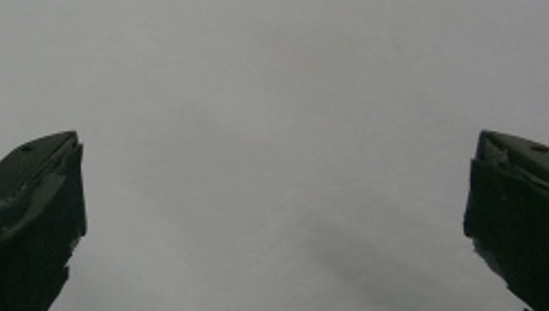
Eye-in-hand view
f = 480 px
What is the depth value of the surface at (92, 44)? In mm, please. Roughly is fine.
201 mm
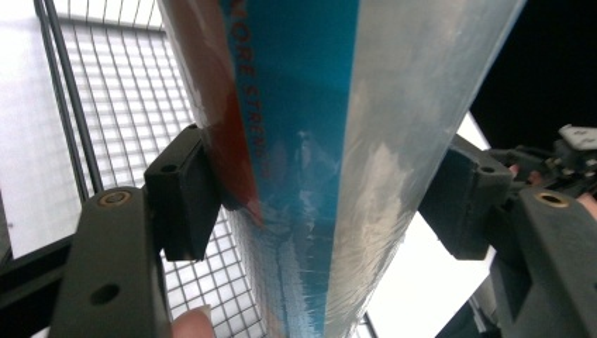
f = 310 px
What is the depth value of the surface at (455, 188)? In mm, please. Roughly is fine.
87 mm
